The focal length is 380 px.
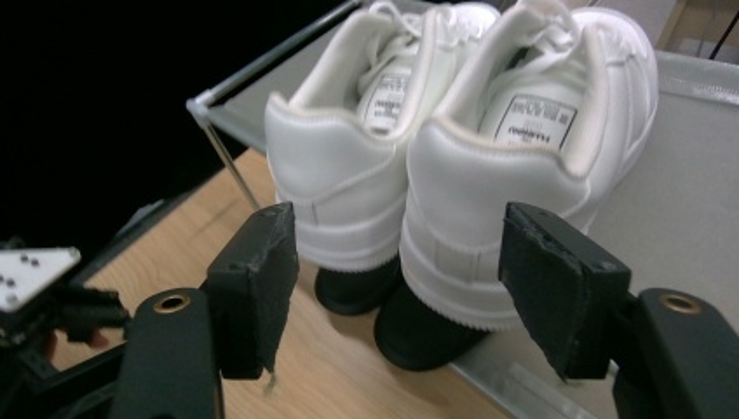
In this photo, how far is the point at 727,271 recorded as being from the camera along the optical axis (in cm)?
32.2

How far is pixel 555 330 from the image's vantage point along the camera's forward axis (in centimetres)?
7.7

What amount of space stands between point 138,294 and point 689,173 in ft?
2.03

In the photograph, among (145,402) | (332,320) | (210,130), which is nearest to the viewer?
(145,402)

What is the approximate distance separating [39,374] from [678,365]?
0.38 meters

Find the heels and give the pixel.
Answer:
(410, 187)

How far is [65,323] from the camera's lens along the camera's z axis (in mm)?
315

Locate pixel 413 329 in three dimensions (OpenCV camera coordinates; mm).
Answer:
(43, 115, 362)

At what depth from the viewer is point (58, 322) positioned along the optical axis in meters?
0.31

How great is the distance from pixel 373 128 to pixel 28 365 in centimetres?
30.5

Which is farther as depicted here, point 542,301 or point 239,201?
point 239,201

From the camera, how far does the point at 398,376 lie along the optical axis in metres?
0.37

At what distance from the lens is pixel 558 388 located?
340mm

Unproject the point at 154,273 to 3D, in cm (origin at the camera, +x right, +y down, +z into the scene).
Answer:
(-28.8, 8.6, 50.7)

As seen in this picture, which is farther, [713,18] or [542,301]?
[713,18]

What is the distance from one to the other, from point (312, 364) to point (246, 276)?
0.36 metres

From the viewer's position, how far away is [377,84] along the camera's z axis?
25.4 cm

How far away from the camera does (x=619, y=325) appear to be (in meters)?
0.07
